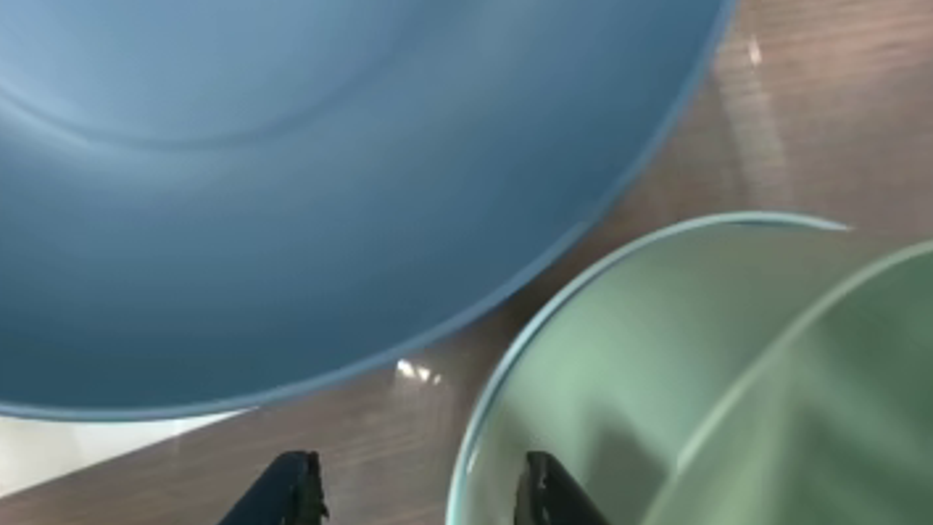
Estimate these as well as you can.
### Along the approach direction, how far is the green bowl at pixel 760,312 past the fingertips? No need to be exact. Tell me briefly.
Something like 3 centimeters.

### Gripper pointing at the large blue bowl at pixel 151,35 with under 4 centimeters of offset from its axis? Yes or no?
No.

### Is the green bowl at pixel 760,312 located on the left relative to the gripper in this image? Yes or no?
No.

